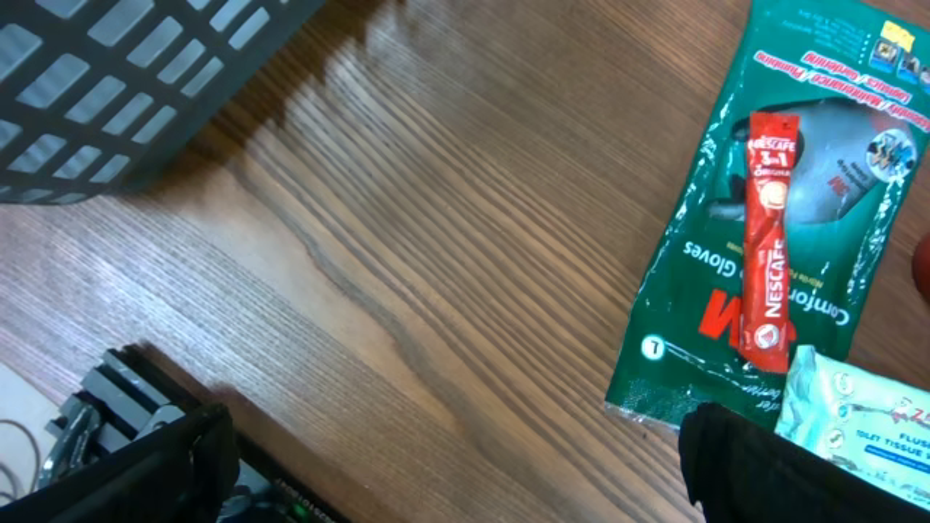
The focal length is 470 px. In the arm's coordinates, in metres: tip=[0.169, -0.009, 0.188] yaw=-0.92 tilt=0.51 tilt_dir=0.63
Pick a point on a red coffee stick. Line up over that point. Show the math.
Red coffee stick: pixel (773, 128)
Where the gripper would land: (460, 334)
Error right in the picture ≈ 0.188 m
Error up in the picture ≈ 0.128 m
Picture right, in the arm's axes = (cos(yaw), sin(yaw)) = (cos(-0.92), sin(-0.92)) = (0.606, -0.796)
Picture up, in the arm's axes = (-sin(yaw), cos(yaw)) = (0.796, 0.606)
Move = error right · picture right + error up · picture up = 0.188 · (0.606, -0.796) + 0.128 · (0.796, 0.606) = (0.216, -0.072) m
New position = tip + move = (0.169, -0.009) + (0.216, -0.072) = (0.385, -0.081) m
Distance to move = √(0.216² + (-0.072)²) = 0.228 m
Lined up already (within 0.02 m)? 0.228 ≥ 0.02, so no
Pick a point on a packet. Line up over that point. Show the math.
Packet: pixel (831, 63)
Where the gripper would land: (460, 334)
Error right in the picture ≈ 0.226 m
Error up in the picture ≈ 0.170 m
Picture right, in the arm's axes = (cos(yaw), sin(yaw)) = (cos(-0.92), sin(-0.92)) = (0.606, -0.796)
Picture up, in the arm's axes = (-sin(yaw), cos(yaw)) = (0.796, 0.606)
Move = error right · picture right + error up · picture up = 0.226 · (0.606, -0.796) + 0.170 · (0.796, 0.606) = (0.272, -0.077) m
New position = tip + move = (0.169, -0.009) + (0.272, -0.077) = (0.441, -0.086) m
Distance to move = √(0.272² + (-0.077)²) = 0.283 m
Lined up already (within 0.02 m)? 0.283 ≥ 0.02, so no
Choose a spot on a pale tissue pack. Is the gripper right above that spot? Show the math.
Pale tissue pack: pixel (853, 414)
Where the gripper would land: (460, 334)
Error right in the picture ≈ 0.225 m
Error up in the picture ≈ -0.040 m
Picture right, in the arm's axes = (cos(yaw), sin(yaw)) = (cos(-0.92), sin(-0.92)) = (0.606, -0.796)
Picture up, in the arm's axes = (-sin(yaw), cos(yaw)) = (0.796, 0.606)
Move = error right · picture right + error up · picture up = 0.225 · (0.606, -0.796) + (-0.040) · (0.796, 0.606) = (0.105, -0.203) m
New position = tip + move = (0.169, -0.009) + (0.105, -0.203) = (0.274, -0.212) m
Distance to move = √(0.105² + (-0.203)²) = 0.229 m
Lined up (within 0.02 m)? 0.229 ≥ 0.02, so no
